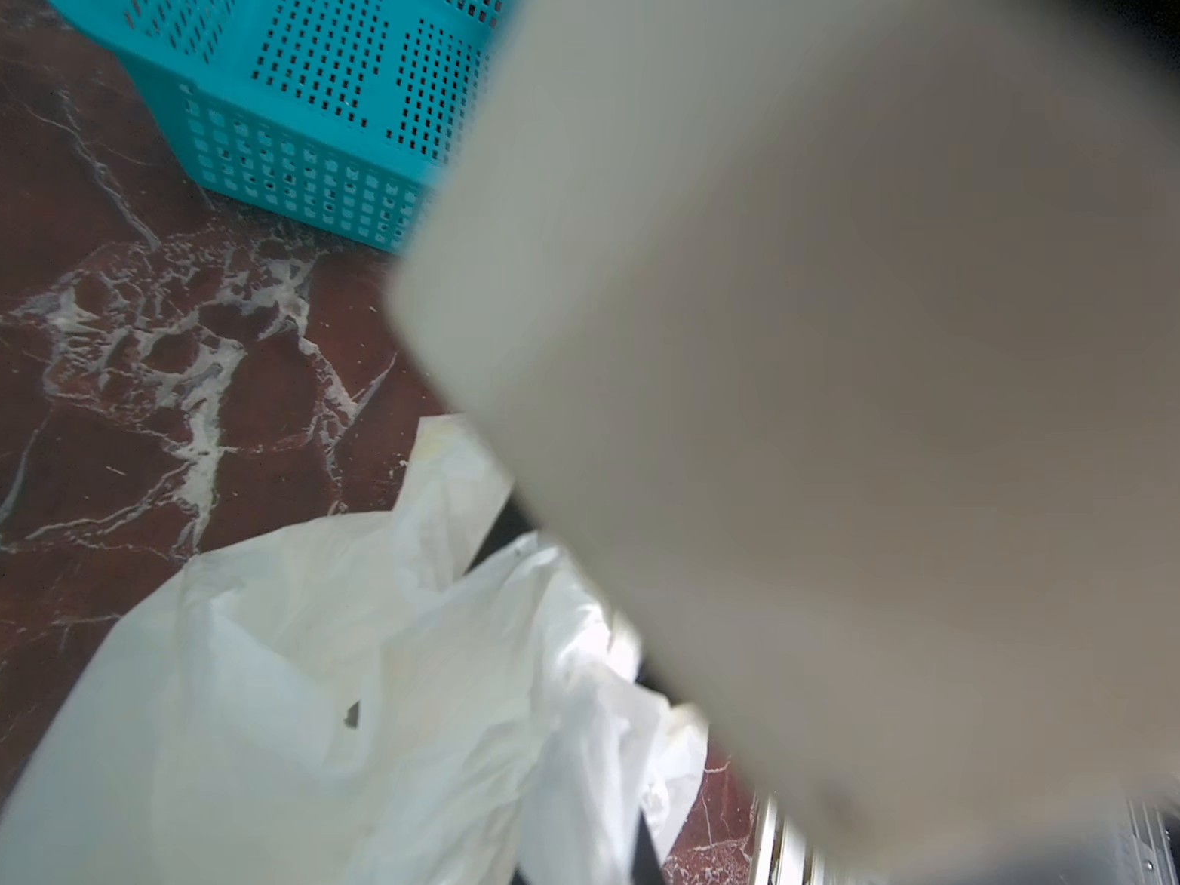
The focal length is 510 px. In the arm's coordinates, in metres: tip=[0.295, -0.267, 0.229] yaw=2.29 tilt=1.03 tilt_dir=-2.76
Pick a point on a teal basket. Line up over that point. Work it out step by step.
Teal basket: at (302, 123)
Going straight down, the gripper lands at: (585, 737)
Gap right in the image ~ -0.098 m
Gap up in the image ~ 0.240 m
Image right, in the arm's axes = (cos(yaw), sin(yaw)) = (cos(2.29), sin(2.29)) = (-0.659, 0.752)
Image up, in the arm's axes = (-sin(yaw), cos(yaw)) = (-0.752, -0.659)
Move = gap right * image right + gap up * image up = -0.098 * (-0.659, 0.752) + 0.240 * (-0.752, -0.659) = (-0.116, -0.232) m
Target = tip + move = (0.295, -0.267) + (-0.116, -0.232) = (0.179, -0.499) m
Distance to move = sqrt((-0.116)**2 + (-0.232)**2) = 0.259 m
Already lined up (within 0.02 m)? 0.259 >= 0.02, so no
